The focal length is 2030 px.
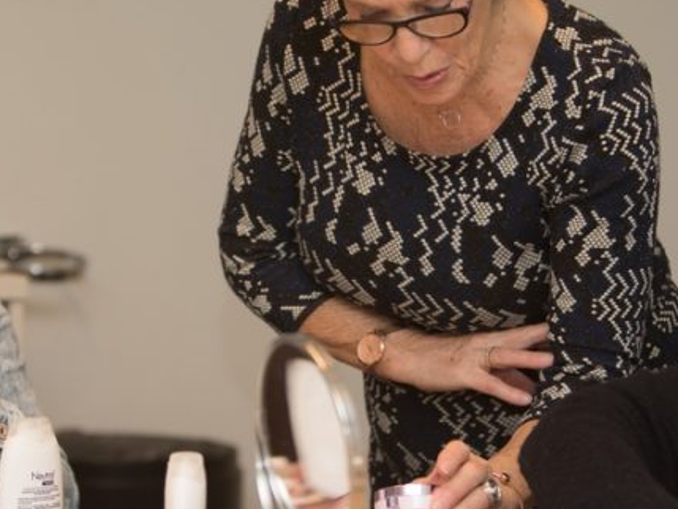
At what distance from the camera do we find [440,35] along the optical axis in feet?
6.91

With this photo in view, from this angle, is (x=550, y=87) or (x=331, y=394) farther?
(x=550, y=87)

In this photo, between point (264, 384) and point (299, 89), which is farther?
point (299, 89)

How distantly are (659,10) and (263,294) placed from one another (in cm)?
264

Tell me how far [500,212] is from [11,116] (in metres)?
2.24

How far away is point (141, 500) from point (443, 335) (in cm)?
157

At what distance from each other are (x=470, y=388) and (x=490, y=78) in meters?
0.36

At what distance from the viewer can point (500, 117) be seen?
2291 mm

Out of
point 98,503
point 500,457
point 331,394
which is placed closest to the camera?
point 331,394

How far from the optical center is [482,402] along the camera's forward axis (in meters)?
2.38

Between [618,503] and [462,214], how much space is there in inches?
24.3

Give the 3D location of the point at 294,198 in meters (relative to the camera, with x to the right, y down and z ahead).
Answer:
(-0.05, -0.07, 2.49)

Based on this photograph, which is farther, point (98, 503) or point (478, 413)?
point (98, 503)

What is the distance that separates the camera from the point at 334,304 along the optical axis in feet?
8.07

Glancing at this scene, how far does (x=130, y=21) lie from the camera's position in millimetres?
4438

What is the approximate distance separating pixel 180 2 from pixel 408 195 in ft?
7.31

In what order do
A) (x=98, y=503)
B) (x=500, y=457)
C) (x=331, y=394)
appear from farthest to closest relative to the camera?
(x=98, y=503), (x=500, y=457), (x=331, y=394)

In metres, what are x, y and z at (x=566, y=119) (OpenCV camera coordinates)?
(0.25, -0.15, 2.27)

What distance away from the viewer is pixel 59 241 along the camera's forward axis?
440 cm

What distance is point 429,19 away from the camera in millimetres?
2100

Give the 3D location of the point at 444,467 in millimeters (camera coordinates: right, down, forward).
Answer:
(106, 212, 2018)

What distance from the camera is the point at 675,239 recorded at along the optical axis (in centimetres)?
494

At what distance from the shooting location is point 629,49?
7.58 ft
